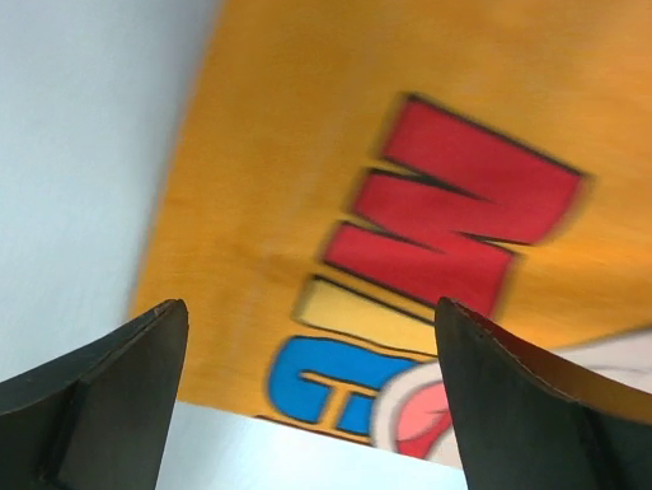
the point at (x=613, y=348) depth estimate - 8.7 in.
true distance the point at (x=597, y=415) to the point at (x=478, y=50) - 4.9 in.
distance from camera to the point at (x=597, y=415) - 2.6 in.
